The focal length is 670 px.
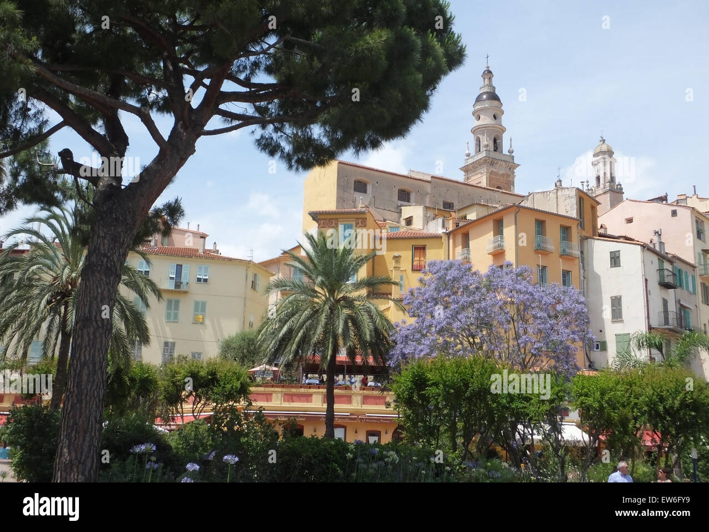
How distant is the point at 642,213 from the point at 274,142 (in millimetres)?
45701

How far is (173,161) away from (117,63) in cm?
228

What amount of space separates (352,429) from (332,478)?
20.6 m

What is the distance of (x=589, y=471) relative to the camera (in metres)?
19.2

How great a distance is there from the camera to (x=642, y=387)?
56.7ft

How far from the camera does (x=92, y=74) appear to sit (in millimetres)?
12296

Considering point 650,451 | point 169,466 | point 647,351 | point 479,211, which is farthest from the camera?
point 479,211

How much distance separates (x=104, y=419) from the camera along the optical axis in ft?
47.5

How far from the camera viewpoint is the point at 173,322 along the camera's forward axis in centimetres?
4748

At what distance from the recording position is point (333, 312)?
2658 centimetres

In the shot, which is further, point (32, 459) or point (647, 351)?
point (647, 351)

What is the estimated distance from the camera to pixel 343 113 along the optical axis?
39.7ft

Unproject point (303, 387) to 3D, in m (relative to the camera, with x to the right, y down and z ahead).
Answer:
(-2.43, 5.74, 31.68)

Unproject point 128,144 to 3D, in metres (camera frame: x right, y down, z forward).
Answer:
(-4.08, -2.18, 12.03)

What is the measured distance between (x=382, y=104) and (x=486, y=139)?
2643 inches

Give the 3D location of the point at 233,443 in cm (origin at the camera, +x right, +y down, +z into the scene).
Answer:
(-217, 320, 1201)

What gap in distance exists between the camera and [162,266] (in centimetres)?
4839

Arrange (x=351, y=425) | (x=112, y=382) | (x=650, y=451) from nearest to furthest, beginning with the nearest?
(x=650, y=451) < (x=112, y=382) < (x=351, y=425)

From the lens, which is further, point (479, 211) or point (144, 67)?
point (479, 211)

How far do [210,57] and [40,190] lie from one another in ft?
16.2

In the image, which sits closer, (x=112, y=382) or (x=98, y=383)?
(x=98, y=383)

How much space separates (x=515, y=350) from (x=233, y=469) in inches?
897

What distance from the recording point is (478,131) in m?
77.4
